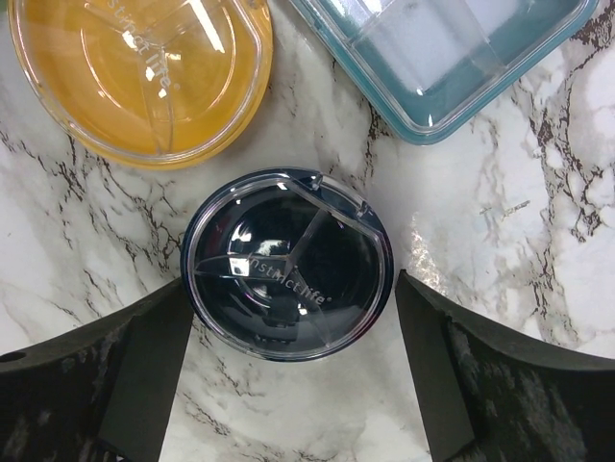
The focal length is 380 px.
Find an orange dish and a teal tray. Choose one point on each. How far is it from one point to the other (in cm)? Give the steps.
Orange dish: pixel (139, 72), depth ≈ 11.6 cm
Teal tray: pixel (452, 53), depth ≈ 11.7 cm
Offset across the image ≈ 9.8 cm
Depth offset = 11.7 − 11.6 = 0.1 cm
Straight-line distance = √(offset across the image² + depth offset²) = √(9.8² + 0.1²) = 9.8 cm
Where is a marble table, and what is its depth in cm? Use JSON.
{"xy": [538, 241], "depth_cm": 14.6}
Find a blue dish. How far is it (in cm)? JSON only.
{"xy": [288, 265], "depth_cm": 12.8}
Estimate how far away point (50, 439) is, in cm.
6.7
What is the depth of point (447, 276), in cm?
15.2
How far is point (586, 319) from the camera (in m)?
0.16
